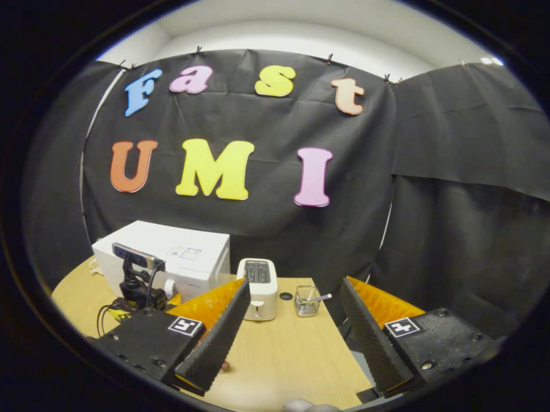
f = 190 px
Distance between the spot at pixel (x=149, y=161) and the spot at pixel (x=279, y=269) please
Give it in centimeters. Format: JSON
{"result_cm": 92.8}
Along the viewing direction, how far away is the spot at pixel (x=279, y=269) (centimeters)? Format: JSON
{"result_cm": 92.2}
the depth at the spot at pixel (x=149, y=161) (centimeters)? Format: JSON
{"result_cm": 72.7}
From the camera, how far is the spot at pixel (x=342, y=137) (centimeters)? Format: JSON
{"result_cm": 82.8}
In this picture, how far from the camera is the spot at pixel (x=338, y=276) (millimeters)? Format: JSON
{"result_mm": 948}
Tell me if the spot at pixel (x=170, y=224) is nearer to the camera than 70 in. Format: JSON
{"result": true}
